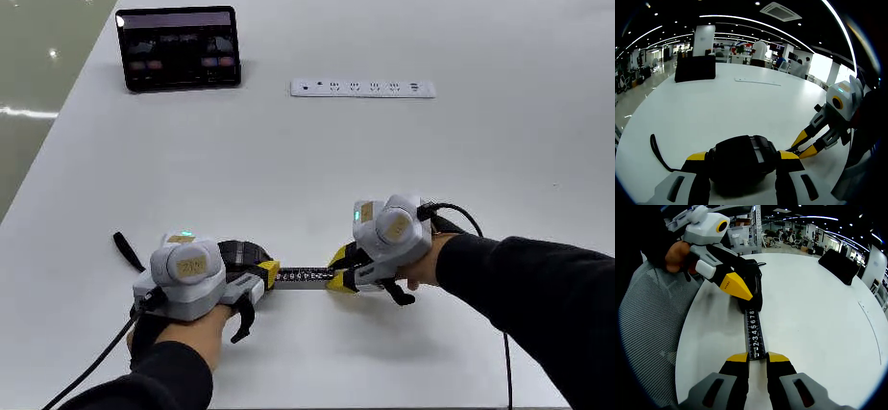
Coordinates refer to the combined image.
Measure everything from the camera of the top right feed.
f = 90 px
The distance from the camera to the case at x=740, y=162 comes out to 0.07 m.
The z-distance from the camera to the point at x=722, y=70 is 0.58 m.
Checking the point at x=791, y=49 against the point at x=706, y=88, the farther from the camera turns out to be the point at x=791, y=49.
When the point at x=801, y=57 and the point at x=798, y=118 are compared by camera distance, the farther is the point at x=801, y=57.
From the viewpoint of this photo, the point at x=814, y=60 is 3.83 m away.
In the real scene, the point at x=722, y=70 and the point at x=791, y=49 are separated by 6.37 m, point to point.
